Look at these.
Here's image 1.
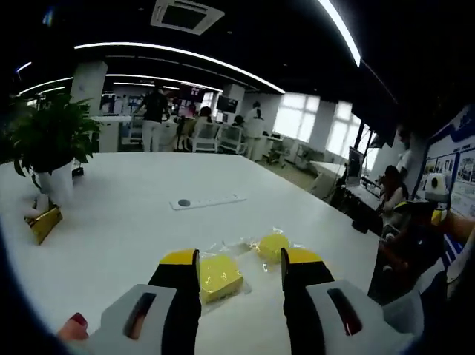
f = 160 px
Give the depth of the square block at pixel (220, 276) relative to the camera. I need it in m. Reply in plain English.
Roughly 0.241 meters from the viewpoint.
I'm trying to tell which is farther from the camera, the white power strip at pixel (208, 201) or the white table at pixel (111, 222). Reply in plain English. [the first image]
The farther one is the white power strip.
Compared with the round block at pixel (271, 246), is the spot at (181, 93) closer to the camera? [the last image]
No
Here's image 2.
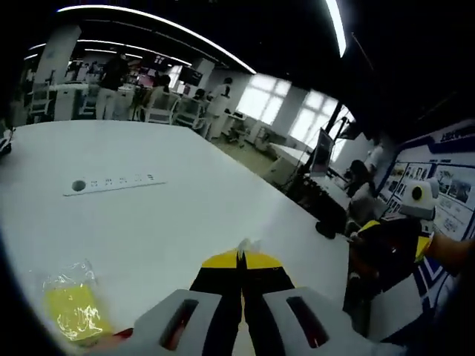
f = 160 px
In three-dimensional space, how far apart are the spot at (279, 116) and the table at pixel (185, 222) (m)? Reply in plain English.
My estimate is 5.113 meters.
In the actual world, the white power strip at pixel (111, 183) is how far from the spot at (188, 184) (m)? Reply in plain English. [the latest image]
0.228 meters or so.
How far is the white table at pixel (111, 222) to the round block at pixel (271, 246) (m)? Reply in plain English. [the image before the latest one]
The distance is about 0.428 meters.
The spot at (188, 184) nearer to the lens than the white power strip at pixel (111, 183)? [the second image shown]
No
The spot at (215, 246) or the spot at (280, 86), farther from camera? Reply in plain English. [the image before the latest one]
It would be the spot at (280, 86).
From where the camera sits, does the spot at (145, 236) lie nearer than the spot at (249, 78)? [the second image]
Yes
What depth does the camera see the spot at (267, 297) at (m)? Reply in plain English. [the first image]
Estimated at 0.248 meters.
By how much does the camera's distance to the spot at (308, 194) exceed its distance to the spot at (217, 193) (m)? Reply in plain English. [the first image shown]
0.226 meters behind.
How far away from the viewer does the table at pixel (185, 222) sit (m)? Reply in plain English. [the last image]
0.319 meters.
